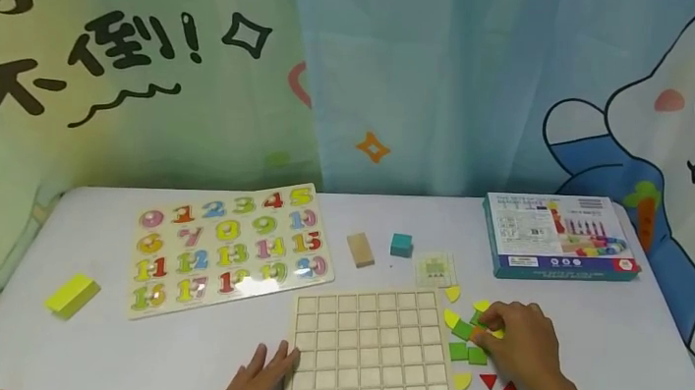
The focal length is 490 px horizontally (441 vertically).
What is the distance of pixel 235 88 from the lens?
765mm

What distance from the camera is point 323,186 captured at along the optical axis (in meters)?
0.89

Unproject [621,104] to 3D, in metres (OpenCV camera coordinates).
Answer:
(0.421, -0.155, 0.700)

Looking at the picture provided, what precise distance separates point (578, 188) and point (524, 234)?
0.20 m

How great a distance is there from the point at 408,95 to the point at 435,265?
0.978 ft

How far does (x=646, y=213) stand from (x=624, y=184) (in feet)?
0.23

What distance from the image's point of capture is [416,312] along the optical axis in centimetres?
71.1

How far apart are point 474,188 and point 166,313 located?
1.855 feet

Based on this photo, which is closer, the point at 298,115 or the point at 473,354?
the point at 473,354

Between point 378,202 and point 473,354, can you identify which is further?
point 378,202

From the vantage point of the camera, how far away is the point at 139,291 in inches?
29.05

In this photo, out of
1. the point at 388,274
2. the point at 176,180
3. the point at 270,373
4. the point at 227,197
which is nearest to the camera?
the point at 270,373

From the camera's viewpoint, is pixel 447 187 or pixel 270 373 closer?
pixel 270 373

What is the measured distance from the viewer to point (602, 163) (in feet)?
2.63

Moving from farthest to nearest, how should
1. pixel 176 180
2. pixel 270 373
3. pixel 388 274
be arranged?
pixel 176 180 > pixel 388 274 > pixel 270 373

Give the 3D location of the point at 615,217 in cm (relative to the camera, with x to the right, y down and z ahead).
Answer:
(44.8, 4.3, 77.2)

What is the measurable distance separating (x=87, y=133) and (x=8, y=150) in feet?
0.36

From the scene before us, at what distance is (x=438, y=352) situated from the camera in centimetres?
66.8

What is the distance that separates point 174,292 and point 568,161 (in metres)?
0.69

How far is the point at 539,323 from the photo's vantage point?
0.62 metres

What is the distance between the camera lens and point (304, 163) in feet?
3.03

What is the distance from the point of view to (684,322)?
0.67 meters

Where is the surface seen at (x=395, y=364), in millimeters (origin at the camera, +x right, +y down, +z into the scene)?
(65, 253, 661)
